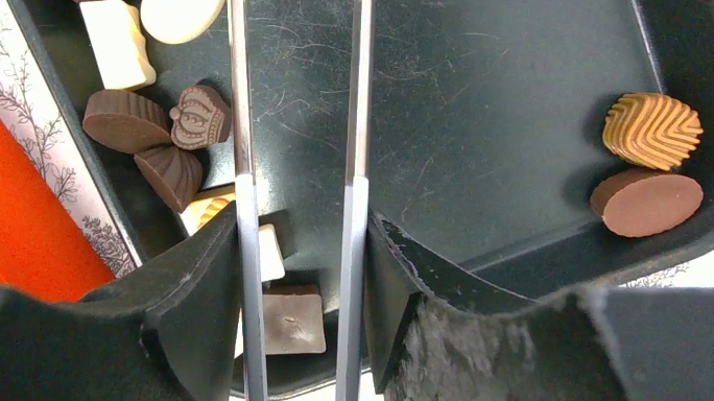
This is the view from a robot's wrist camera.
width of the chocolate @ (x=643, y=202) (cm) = 3.7
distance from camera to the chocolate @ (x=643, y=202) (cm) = 17.3
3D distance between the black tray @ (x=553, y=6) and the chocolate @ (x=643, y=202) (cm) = 8.4
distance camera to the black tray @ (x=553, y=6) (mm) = 180
